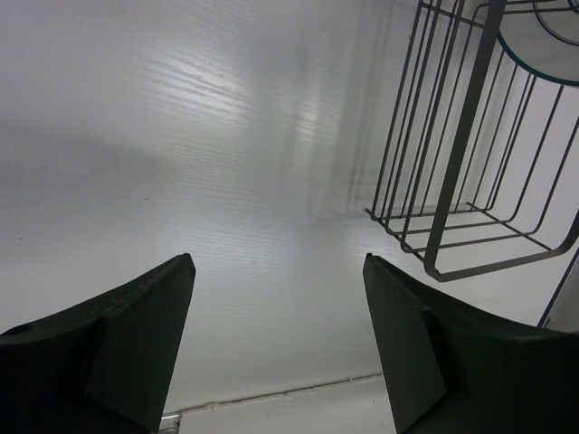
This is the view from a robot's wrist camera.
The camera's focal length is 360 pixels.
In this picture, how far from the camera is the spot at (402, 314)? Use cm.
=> 10.1 cm.
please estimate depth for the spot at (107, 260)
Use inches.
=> 10.4 in.
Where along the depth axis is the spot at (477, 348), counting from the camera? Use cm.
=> 6.0 cm.
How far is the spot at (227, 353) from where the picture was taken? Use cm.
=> 35.3 cm.
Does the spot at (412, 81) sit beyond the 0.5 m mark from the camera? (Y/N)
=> N.
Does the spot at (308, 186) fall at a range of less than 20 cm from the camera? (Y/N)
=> N.
